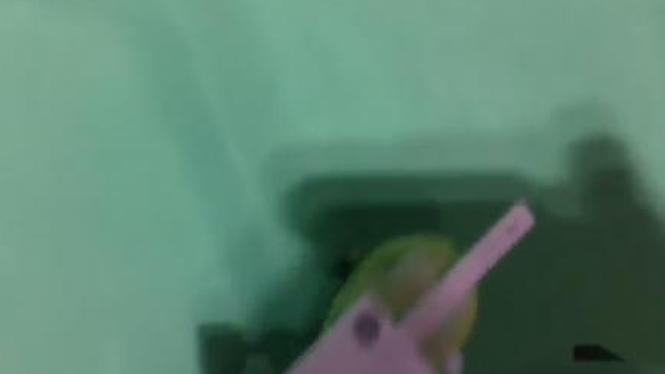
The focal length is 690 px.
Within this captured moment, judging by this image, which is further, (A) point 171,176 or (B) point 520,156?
(B) point 520,156

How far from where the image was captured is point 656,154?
0.290 meters

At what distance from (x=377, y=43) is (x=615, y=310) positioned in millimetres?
149

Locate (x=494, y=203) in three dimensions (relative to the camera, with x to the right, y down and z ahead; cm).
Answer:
(6.5, 0.7, 28.0)

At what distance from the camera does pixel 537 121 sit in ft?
0.920

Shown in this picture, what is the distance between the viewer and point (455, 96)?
0.274 m

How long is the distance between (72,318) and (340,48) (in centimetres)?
14.3

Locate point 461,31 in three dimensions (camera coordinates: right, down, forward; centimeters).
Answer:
(5.0, -6.0, 27.2)

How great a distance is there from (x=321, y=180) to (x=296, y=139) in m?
0.018

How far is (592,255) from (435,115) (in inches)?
3.49

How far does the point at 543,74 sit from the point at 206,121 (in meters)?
0.134

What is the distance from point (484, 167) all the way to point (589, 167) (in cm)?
4.4

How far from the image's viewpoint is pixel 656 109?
0.289m

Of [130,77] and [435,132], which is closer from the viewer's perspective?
[130,77]

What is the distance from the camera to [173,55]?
0.830 feet

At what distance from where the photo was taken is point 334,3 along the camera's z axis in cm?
26.3

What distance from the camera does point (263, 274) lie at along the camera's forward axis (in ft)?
0.869

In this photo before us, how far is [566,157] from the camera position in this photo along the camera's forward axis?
0.284 m

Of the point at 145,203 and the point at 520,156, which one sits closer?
the point at 145,203

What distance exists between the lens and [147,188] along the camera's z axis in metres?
0.255

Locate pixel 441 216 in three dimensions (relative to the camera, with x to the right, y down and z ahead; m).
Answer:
(0.043, 0.012, 0.276)
